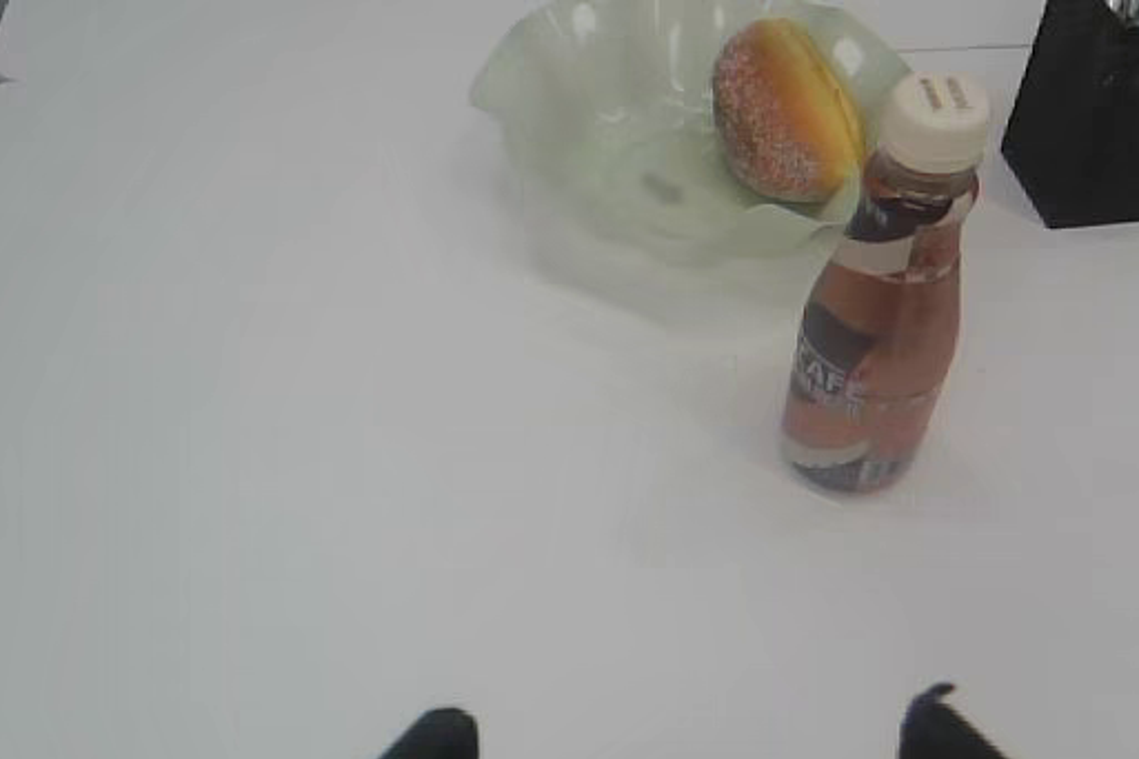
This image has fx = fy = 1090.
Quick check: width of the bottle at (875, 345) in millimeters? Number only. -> 47
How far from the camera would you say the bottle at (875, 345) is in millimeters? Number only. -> 389
